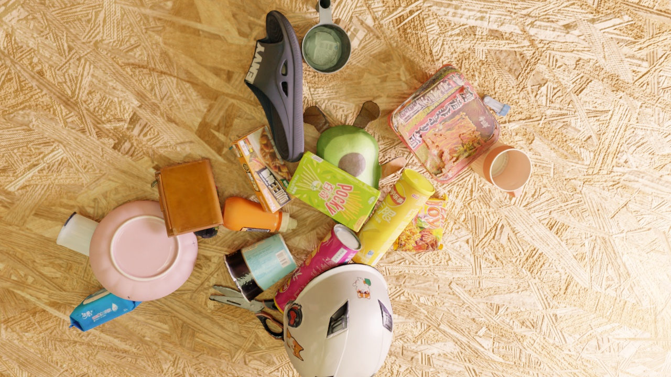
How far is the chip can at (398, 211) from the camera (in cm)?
95.0
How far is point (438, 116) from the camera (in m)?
0.89
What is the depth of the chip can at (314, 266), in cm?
96.7
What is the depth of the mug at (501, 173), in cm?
95.2
